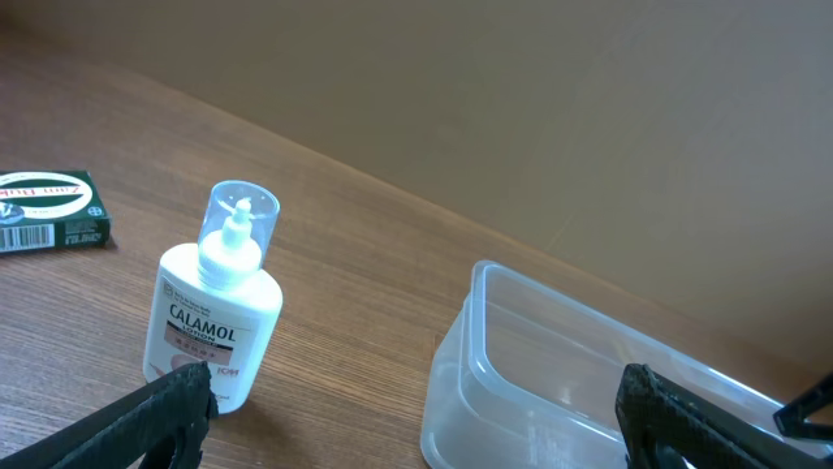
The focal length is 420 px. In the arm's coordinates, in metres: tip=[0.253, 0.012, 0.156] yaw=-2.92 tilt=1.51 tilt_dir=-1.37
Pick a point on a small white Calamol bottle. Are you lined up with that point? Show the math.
Small white Calamol bottle: pixel (218, 297)
Where the gripper would land if lowered vertically: below the picture
Offset right in the picture ≈ -0.064 m
Offset up in the picture ≈ 0.087 m
Picture right, in the arm's axes = (cos(yaw), sin(yaw)) = (cos(-2.92), sin(-2.92)) = (-0.976, -0.220)
Picture up, in the arm's axes = (-sin(yaw), cos(yaw)) = (0.220, -0.976)
Move = offset right × picture right + offset up × picture up = -0.064 × (-0.976, -0.220) + 0.087 × (0.220, -0.976) = (0.082, -0.071) m
Target = tip + move = (0.253, 0.012) + (0.082, -0.071) = (0.335, -0.059) m
Distance to move = √(0.082² + (-0.071)²) = 0.108 m
Lined up (within 0.02 m)? 0.108 ≥ 0.02, so no
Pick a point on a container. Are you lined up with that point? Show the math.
Container: pixel (534, 356)
Where the gripper would land if lowered vertically: below the picture
Offset right in the picture ≈ 0.174 m
Offset up in the picture ≈ 0.201 m
Picture right, in the arm's axes = (cos(yaw), sin(yaw)) = (cos(-2.92), sin(-2.92)) = (-0.976, -0.220)
Picture up, in the arm's axes = (-sin(yaw), cos(yaw)) = (0.220, -0.976)
Move = offset right × picture right + offset up × picture up = 0.174 × (-0.976, -0.220) + 0.201 × (0.220, -0.976) = (-0.126, -0.234) m
Target = tip + move = (0.253, 0.012) + (-0.126, -0.234) = (0.127, -0.222) m
Distance to move = √((-0.126)² + (-0.234)²) = 0.266 m
Lined up (within 0.02 m)? 0.266 ≥ 0.02, so no
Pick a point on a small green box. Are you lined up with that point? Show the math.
Small green box: pixel (54, 214)
Where the gripper would land if lowered vertically: below the picture
Offset right in the picture ≈ -0.198 m
Offset up in the picture ≈ 0.179 m
Picture right, in the arm's axes = (cos(yaw), sin(yaw)) = (cos(-2.92), sin(-2.92)) = (-0.976, -0.220)
Picture up, in the arm's axes = (-sin(yaw), cos(yaw)) = (0.220, -0.976)
Move = offset right × picture right + offset up × picture up = -0.198 × (-0.976, -0.220) + 0.179 × (0.220, -0.976) = (0.233, -0.131) m
Target = tip + move = (0.253, 0.012) + (0.233, -0.131) = (0.486, -0.119) m
Distance to move = √(0.233² + (-0.131)²) = 0.267 m
Lined up (within 0.02 m)? 0.267 ≥ 0.02, so no
